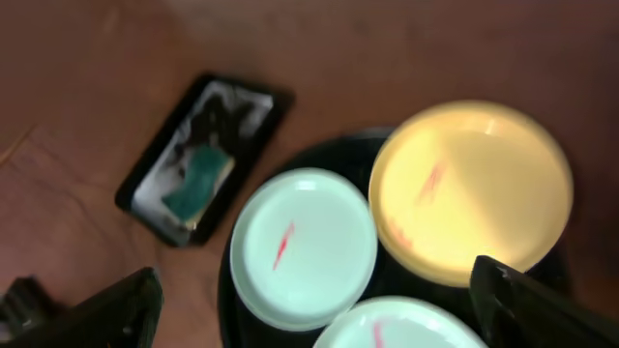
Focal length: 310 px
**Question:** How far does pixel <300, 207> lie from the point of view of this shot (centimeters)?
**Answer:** 40.6

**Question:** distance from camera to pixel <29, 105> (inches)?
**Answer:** 32.2

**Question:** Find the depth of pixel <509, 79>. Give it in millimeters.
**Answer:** 381

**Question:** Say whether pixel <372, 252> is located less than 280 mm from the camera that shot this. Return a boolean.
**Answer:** false

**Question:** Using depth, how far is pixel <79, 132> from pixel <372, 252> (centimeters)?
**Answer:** 67.9

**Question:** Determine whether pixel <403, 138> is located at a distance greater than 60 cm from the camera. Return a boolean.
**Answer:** false

